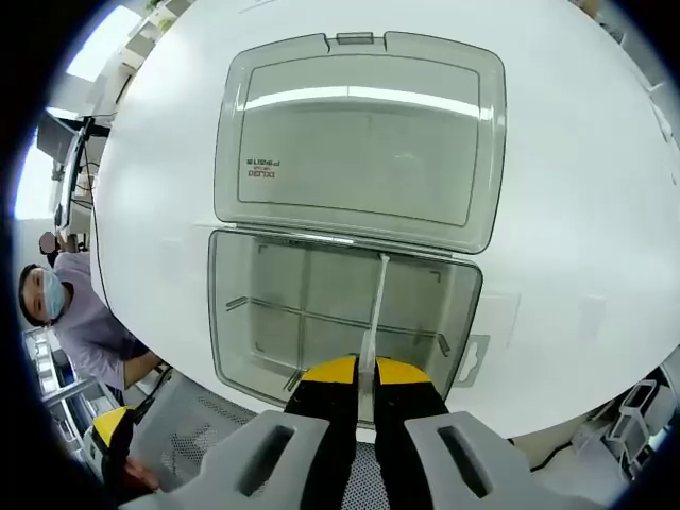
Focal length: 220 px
Of the two, the spot at pixel <429, 262> and the spot at pixel <466, 252>, the farther is the spot at pixel <429, 262>.
Measured from the camera, the spot at pixel <273, 334> is 170 mm away.
Relative to the camera, the spot at pixel <512, 315> sits at a depth of 145 mm.
